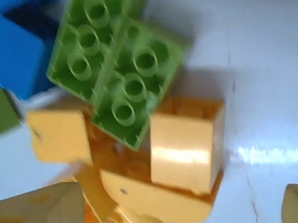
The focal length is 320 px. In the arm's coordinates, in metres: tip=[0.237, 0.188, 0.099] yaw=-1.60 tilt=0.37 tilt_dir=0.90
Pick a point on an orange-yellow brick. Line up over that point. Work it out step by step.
Orange-yellow brick: at (185, 146)
Spot straight below the gripper: (223, 122)
Gap right in the image ~ -0.017 m
Gap up in the image ~ -0.010 m
Image right, in the arm's axes = (cos(yaw), sin(yaw)) = (cos(-1.60), sin(-1.60)) = (-0.029, -1.000)
Image up, in the arm's axes = (-sin(yaw), cos(yaw)) = (1.000, -0.029)
Move = gap right * image right + gap up * image up = -0.017 * (-0.029, -1.000) + (-0.010) * (1.000, -0.029) = (-0.010, 0.017) m
New position = tip + move = (0.237, 0.188) + (-0.010, 0.017) = (0.227, 0.205) m
Distance to move = sqrt((-0.010)**2 + 0.017**2) = 0.01972 m
Lined up before the move (within 0.02 m)? 0.01972 < 0.02, so yes
